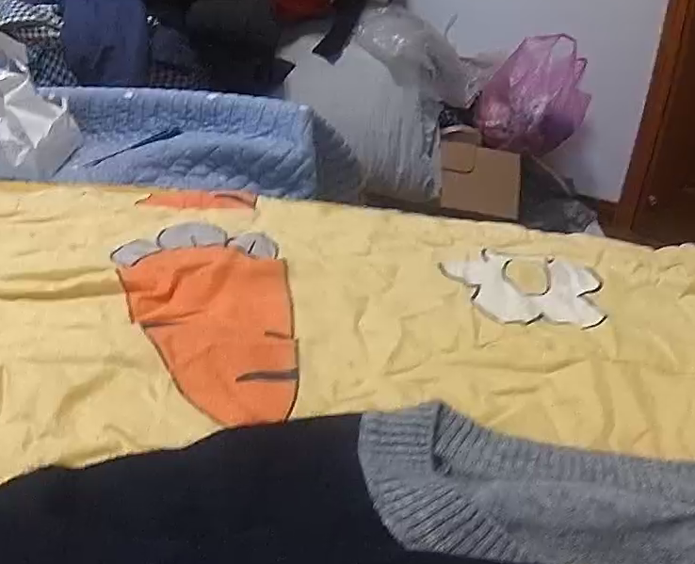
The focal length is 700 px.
Not the pixel distance, the real one: how far is the navy sweater at (273,536) from the point at (686,254)? In mm, please. Answer in a sentence.
The navy sweater at (273,536) and the point at (686,254) are 422 millimetres apart.

Who is nearer to the camera, the point at (395,427) or the point at (36,486)? Answer in a sentence.
Measured from the camera, the closer of the point at (395,427) and the point at (36,486) is the point at (36,486).

Which is the more faraway one, the point at (469,543) or the point at (115,285)? Answer in a sentence.
Checking the point at (469,543) against the point at (115,285), the farther from the camera turns out to be the point at (115,285).

Depth of the navy sweater at (273,536) from the viewer? In mm, please. Answer in a sentence.
The camera is separated from the navy sweater at (273,536) by 208 millimetres.

Looking at this photo, is the point at (686,254) or the point at (137,313) farther from where the picture was taken? Answer in a sentence.
Measured from the camera, the farther of the point at (686,254) and the point at (137,313) is the point at (686,254).

Tell me how far it is between the point at (469,543) and the point at (115,285). In mm, please. Answer in a sentence.
In the real scene, the point at (469,543) and the point at (115,285) are separated by 227 millimetres, point to point.

What is the distance between the point at (137,313) and the point at (36,486), measured point to point? In mm, please. Answer in a sentence.
distance from the point at (137,313) to the point at (36,486) is roughly 136 millimetres

